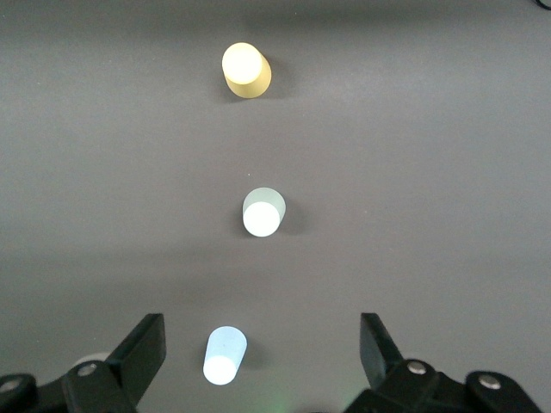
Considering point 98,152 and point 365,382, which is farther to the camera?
point 365,382

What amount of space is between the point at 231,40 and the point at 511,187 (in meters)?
0.552

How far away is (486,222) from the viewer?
0.604 metres

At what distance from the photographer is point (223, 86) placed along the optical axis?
561mm

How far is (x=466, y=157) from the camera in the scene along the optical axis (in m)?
0.581

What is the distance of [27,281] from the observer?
0.635m

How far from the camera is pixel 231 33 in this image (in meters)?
0.544

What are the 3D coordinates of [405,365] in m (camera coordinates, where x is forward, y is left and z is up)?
(0.107, -0.041, -0.051)

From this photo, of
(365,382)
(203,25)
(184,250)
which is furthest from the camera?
(365,382)

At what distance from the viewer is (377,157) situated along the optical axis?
0.583 m

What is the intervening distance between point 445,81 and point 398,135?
11.6 cm

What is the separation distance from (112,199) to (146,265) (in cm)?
13.8

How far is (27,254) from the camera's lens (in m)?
0.624

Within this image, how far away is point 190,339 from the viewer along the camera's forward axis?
0.658 meters

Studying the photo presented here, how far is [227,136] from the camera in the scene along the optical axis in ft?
1.897

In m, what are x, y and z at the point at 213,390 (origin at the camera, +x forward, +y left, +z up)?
(0.681, 0.131, -0.376)

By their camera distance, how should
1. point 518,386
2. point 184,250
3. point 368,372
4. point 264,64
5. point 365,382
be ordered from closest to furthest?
point 518,386 → point 368,372 → point 264,64 → point 184,250 → point 365,382

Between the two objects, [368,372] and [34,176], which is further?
[34,176]

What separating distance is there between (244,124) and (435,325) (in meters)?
0.528

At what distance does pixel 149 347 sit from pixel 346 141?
506 mm

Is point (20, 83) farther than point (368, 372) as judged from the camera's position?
Yes

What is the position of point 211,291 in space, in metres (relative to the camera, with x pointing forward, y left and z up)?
(0.637, 0.127, -0.160)

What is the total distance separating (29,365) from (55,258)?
0.800 feet
